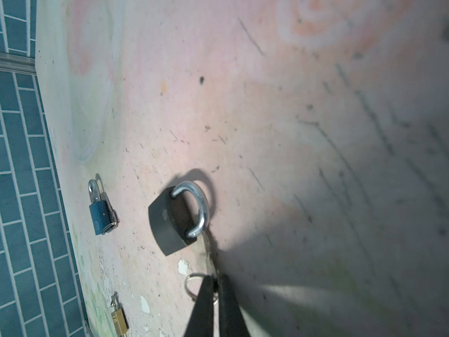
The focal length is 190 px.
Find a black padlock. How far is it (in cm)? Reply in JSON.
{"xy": [175, 230], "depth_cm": 10.1}
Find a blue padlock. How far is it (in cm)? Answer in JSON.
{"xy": [104, 221], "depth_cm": 21.5}
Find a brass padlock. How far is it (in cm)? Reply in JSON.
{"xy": [117, 315], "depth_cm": 24.3}
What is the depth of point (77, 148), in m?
0.298
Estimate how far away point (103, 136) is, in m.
0.200
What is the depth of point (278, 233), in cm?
7.2
